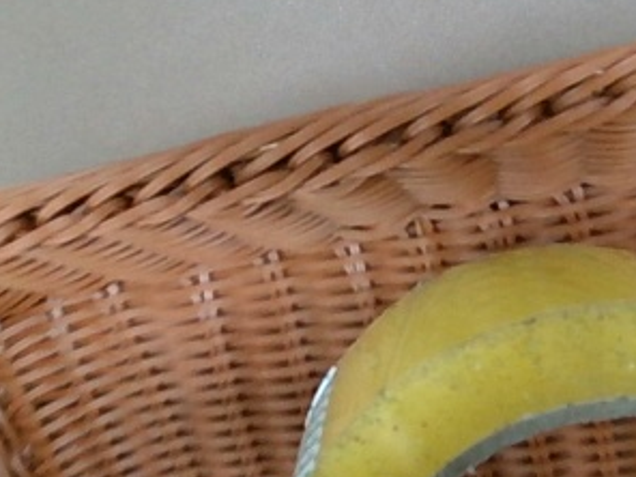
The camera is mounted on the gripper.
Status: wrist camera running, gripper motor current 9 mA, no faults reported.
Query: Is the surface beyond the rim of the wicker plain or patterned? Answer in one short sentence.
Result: The surface beyond the rim is plain.
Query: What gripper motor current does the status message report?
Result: 9 mA
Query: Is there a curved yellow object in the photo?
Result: Yes, there is
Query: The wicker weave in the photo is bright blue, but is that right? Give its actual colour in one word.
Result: Brown
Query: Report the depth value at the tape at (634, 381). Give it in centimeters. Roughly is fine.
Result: The distance between the lens and the tape at (634, 381) is 12 cm.
